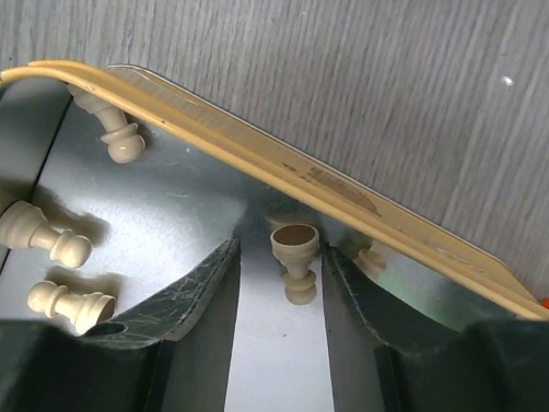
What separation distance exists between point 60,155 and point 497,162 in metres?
0.15

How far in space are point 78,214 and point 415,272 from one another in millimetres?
125

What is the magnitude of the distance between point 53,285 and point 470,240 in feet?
0.51

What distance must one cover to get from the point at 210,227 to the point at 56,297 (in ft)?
0.20

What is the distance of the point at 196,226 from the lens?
6.09 inches

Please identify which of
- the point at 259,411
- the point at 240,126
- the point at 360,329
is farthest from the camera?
the point at 259,411

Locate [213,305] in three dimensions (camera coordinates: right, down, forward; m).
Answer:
(-0.013, 0.022, 0.095)

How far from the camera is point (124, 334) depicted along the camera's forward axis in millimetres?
71

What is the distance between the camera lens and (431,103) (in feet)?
0.48

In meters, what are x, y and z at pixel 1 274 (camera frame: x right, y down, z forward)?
(-0.100, 0.025, 0.159)

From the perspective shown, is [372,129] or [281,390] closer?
[372,129]

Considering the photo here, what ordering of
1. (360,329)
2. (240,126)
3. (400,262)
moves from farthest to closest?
(400,262) > (240,126) > (360,329)

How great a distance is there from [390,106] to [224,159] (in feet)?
0.25

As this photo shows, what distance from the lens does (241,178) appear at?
149mm

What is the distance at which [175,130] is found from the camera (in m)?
0.09

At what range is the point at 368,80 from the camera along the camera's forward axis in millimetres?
143

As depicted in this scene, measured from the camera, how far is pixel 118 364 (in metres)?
0.05

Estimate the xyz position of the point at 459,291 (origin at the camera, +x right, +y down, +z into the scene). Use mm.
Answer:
(72, 33, 163)

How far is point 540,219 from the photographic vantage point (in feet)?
0.52

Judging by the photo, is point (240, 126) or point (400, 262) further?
point (400, 262)

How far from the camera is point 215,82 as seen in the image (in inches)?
5.61

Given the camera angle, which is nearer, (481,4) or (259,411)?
(481,4)

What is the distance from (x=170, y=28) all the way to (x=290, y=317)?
112mm
